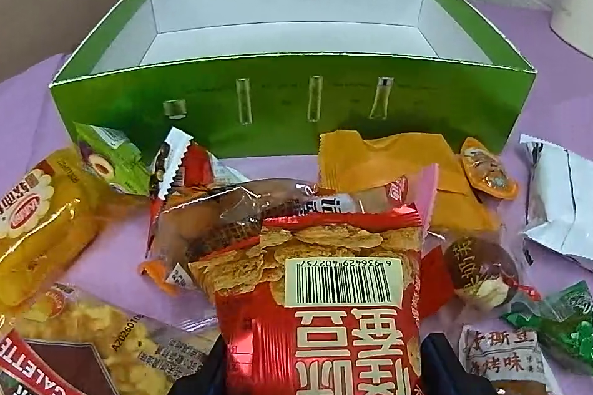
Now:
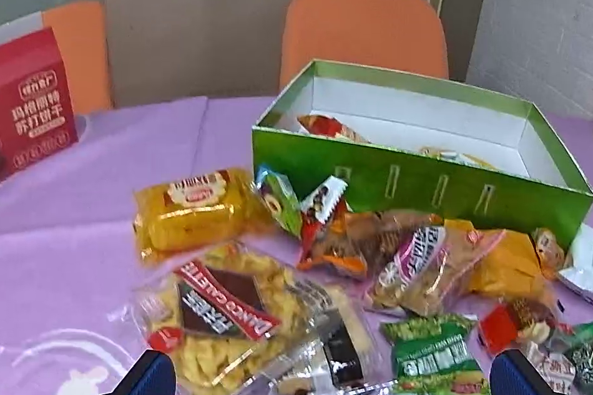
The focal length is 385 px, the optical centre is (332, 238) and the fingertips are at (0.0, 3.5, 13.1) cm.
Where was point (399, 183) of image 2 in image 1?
[257, 101]
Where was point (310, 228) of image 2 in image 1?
[154, 204]
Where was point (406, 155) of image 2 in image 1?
[258, 59]
